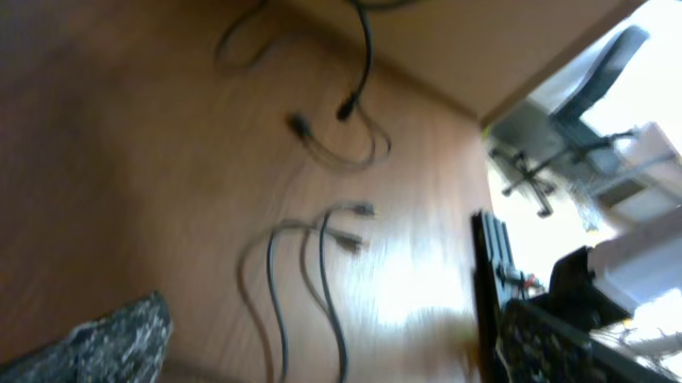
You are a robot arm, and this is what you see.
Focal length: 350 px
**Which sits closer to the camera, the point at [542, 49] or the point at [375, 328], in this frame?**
the point at [375, 328]

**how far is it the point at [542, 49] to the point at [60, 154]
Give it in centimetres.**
84.2 centimeters

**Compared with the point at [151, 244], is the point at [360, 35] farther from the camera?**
yes

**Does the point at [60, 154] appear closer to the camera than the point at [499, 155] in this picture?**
yes

